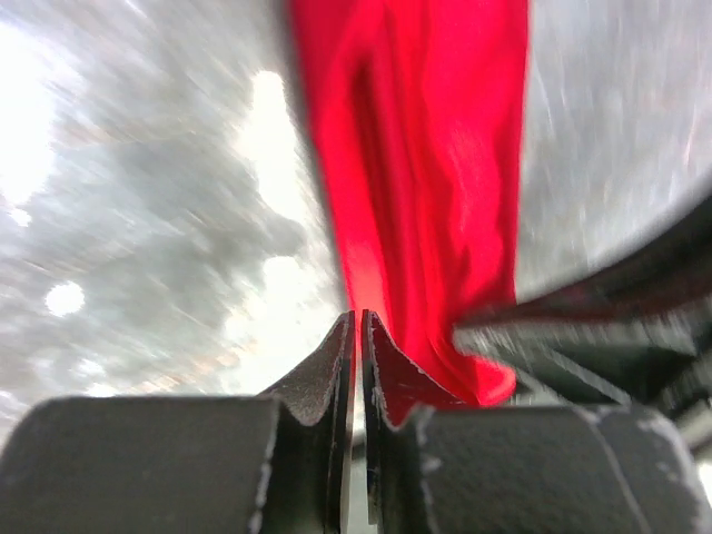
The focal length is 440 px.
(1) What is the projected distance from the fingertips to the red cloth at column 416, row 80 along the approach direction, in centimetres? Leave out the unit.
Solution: 7.4
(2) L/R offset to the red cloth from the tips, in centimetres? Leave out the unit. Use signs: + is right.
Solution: +2.2
